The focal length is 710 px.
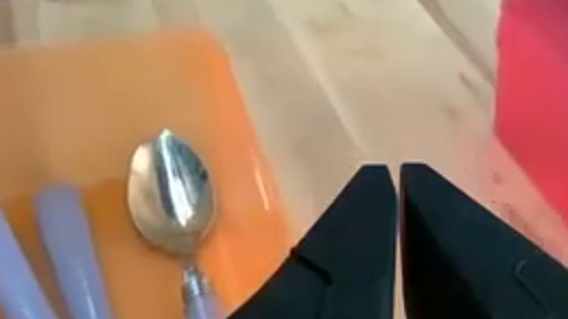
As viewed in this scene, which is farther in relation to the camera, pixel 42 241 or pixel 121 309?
pixel 42 241

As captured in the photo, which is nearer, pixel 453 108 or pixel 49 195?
pixel 49 195

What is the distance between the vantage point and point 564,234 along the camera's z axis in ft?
0.969

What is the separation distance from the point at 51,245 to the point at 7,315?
0.103 feet

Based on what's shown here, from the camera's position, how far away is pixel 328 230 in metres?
0.081

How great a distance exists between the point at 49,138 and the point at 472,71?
0.220 meters

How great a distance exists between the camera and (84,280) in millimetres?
262

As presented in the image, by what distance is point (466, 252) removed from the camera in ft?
0.246

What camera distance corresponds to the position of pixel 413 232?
0.085 metres

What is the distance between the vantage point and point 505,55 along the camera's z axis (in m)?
0.302

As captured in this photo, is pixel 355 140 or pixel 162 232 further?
pixel 355 140

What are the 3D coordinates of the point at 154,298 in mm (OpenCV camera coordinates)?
(-46, 49, 268)

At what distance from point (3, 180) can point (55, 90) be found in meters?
0.046

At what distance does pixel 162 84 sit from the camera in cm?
28.8

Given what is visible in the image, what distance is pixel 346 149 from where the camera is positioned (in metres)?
0.332

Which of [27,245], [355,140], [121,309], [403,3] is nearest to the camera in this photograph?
[121,309]

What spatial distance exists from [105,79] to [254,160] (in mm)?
72

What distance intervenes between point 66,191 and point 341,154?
0.395ft

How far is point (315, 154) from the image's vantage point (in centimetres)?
32.9

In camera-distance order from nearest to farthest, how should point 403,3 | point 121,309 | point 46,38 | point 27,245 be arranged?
point 121,309 < point 27,245 < point 46,38 < point 403,3

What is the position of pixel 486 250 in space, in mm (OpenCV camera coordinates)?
(21, 9, 75)

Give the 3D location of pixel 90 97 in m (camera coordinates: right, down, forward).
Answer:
(-0.076, -0.025, 0.284)

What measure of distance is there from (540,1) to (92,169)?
213 mm
